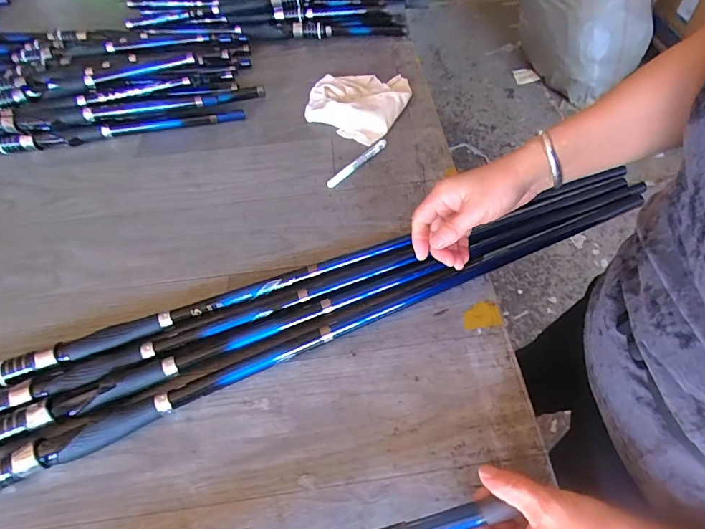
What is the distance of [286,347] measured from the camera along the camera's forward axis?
0.45 metres

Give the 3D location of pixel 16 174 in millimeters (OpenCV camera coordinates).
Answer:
(-494, -134, 672)

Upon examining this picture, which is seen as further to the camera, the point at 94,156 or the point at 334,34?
the point at 334,34

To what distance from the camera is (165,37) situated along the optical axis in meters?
0.82

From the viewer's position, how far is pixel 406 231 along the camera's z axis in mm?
544

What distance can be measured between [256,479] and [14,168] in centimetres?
61.3

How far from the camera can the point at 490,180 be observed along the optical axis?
38.9cm

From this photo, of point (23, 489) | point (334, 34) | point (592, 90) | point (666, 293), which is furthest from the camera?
point (592, 90)

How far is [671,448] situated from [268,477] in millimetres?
330

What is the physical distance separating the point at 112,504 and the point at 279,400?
0.534 ft

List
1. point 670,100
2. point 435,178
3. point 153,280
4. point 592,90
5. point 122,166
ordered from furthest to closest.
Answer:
point 592,90
point 122,166
point 435,178
point 153,280
point 670,100

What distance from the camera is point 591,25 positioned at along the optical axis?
1.71 metres

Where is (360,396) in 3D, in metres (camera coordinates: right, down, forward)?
(0.010, 0.134, 0.424)

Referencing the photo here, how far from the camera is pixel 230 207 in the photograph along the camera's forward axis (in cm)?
60.3

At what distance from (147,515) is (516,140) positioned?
189.3 cm

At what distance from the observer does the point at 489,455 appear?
1.234 ft

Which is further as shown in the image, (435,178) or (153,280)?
(435,178)

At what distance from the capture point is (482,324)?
0.45 meters

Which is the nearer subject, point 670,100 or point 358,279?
point 670,100

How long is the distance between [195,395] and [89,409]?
9.8 cm

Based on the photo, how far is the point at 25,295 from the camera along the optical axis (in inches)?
21.26

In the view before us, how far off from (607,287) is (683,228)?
131 mm

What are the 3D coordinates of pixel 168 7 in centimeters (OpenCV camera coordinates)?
(-35.0, -49.5, 84.4)
